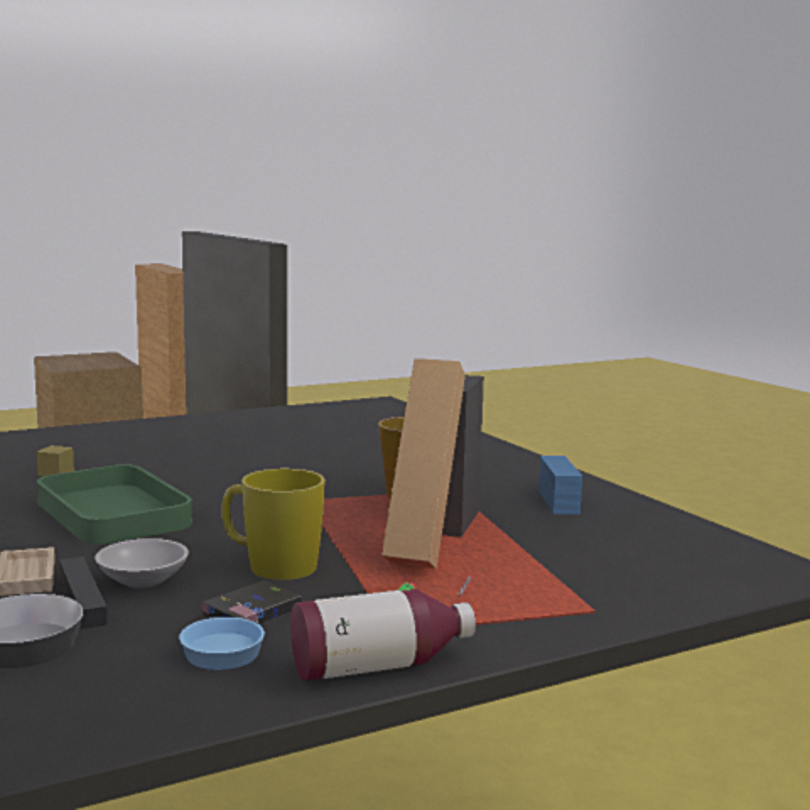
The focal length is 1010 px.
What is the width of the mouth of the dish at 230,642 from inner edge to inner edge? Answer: approximately 7 cm
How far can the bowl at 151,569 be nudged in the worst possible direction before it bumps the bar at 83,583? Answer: approximately 1 cm
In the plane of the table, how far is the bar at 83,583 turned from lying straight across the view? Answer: approximately 64°
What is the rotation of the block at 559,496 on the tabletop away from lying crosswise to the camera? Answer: approximately 86°
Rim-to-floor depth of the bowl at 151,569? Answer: approximately 3 cm
